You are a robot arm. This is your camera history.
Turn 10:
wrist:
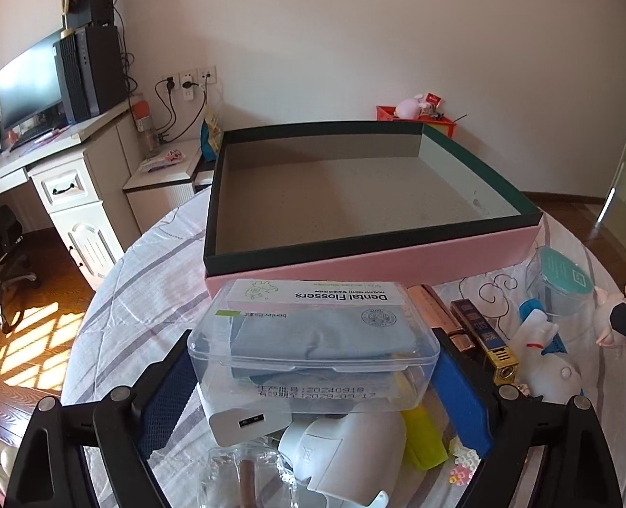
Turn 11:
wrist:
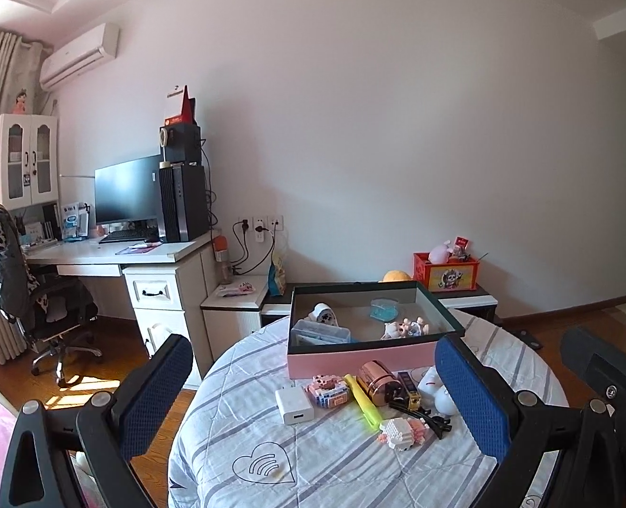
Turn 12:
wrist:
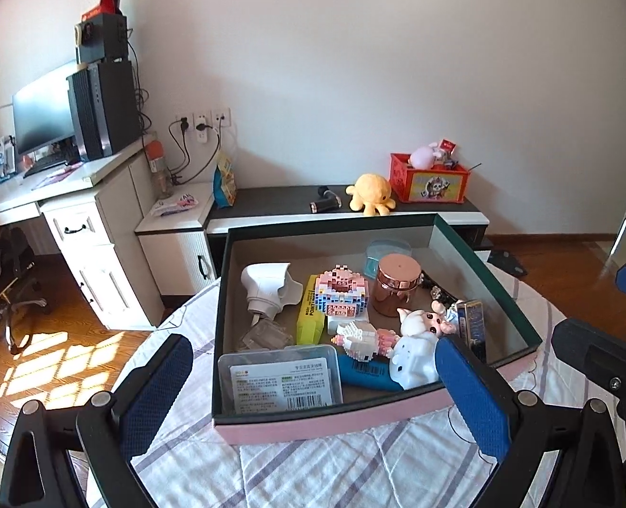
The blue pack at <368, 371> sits 0.23 m from the camera.
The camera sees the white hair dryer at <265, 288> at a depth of 0.28 m.
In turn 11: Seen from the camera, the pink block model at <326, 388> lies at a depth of 0.37 m.
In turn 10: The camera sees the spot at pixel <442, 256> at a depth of 0.20 m.
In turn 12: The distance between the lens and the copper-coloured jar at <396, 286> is 0.28 m.
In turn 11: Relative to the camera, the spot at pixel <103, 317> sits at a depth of 1.92 m.
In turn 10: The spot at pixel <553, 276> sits 0.18 m from the camera.
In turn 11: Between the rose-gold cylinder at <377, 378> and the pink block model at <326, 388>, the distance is 0.07 m.
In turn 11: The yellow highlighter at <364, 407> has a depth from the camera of 0.33 m.
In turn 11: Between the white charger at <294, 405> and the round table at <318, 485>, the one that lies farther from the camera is the white charger.
